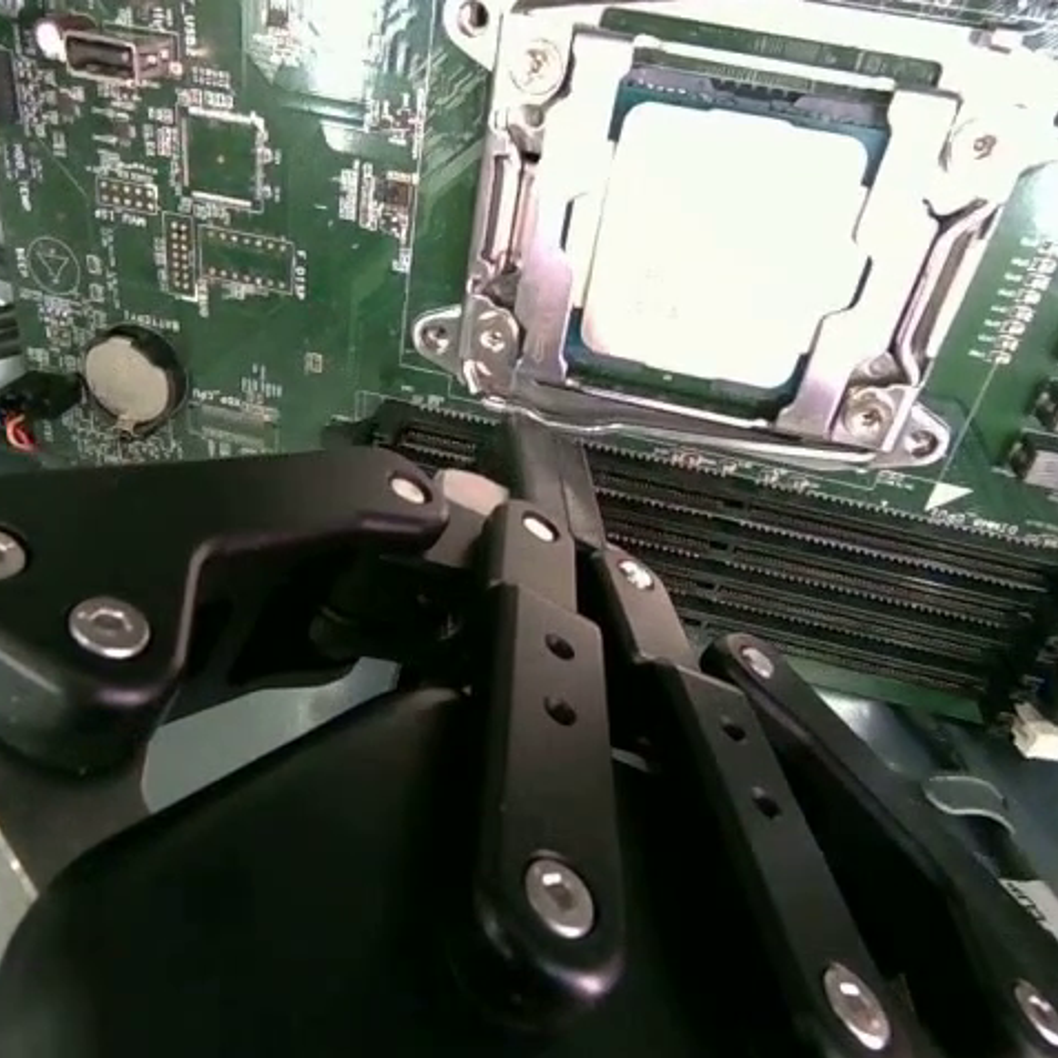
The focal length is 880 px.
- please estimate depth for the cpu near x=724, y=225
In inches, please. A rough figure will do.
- About 6 in.
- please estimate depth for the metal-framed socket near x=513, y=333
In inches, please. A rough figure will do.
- About 6 in.
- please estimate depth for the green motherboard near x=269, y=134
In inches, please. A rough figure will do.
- About 6 in.
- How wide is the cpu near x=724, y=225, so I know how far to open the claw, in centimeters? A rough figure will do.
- The cpu near x=724, y=225: about 4 cm.
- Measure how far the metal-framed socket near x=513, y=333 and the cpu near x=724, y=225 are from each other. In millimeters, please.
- Best guess: 41 mm.
